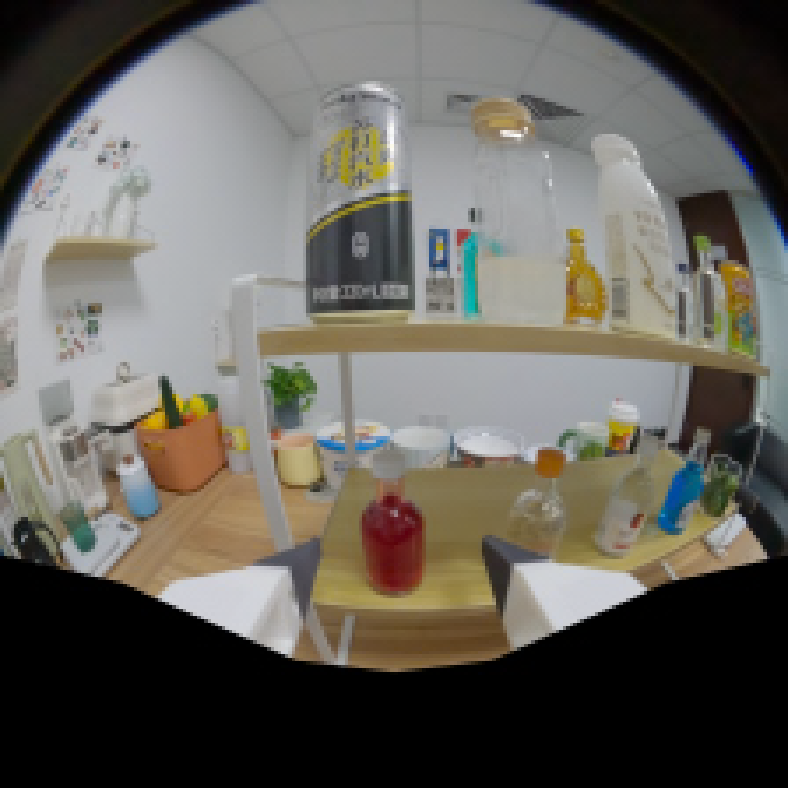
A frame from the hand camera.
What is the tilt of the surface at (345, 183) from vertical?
1 degree
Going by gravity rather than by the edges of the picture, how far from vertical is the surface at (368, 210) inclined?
2 degrees
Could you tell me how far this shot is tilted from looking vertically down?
75 degrees
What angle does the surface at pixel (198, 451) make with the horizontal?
83 degrees
